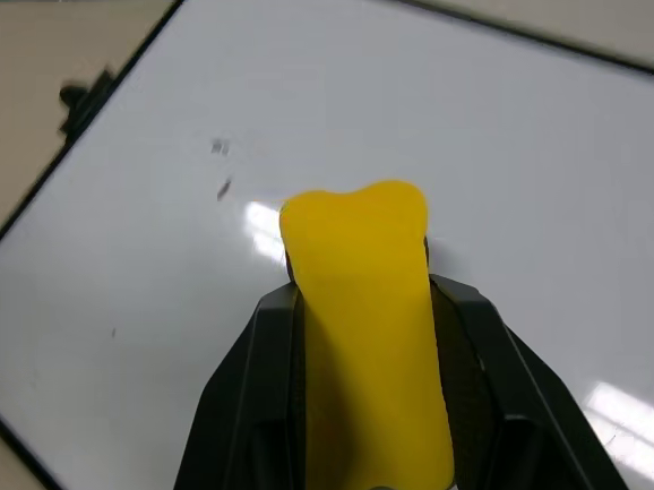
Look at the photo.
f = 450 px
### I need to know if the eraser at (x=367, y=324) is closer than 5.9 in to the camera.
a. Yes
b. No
a

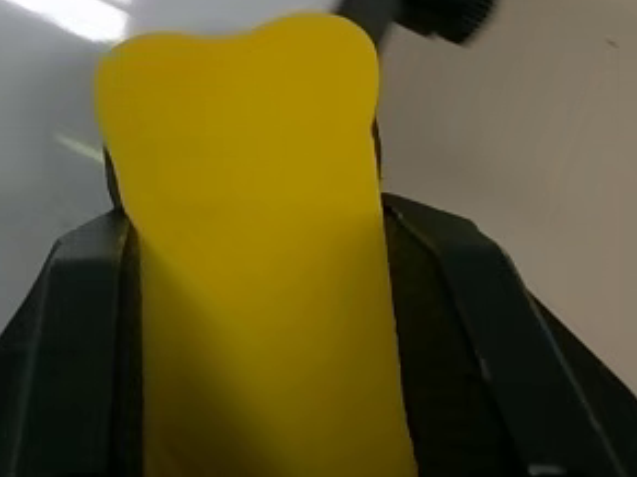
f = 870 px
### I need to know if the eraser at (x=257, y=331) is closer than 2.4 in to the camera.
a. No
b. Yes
a

